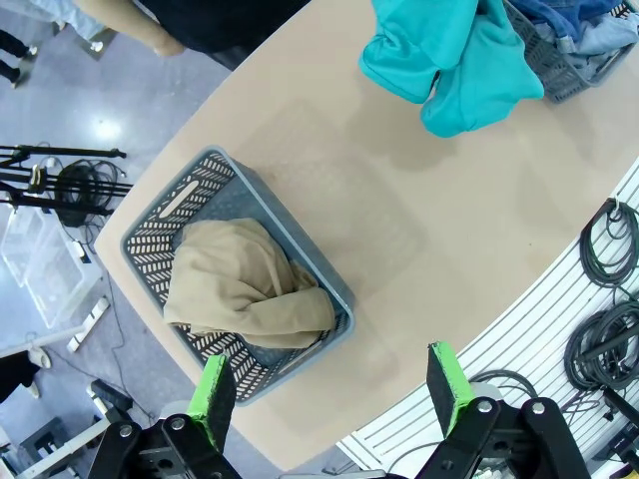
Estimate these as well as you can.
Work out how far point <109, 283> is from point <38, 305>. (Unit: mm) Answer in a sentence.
A string stretched from point <109, 283> to point <38, 305> would measure 545 millimetres.

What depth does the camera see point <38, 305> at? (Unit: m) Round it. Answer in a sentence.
Point <38, 305> has a depth from the camera of 1.62 metres.

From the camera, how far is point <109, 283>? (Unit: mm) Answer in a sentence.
Point <109, 283> sits 1678 millimetres from the camera.

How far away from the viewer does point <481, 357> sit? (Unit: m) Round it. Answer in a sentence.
From where the picture was taken, point <481, 357> is about 0.65 metres away.

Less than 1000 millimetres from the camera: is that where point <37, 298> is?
no

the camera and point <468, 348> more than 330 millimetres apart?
yes

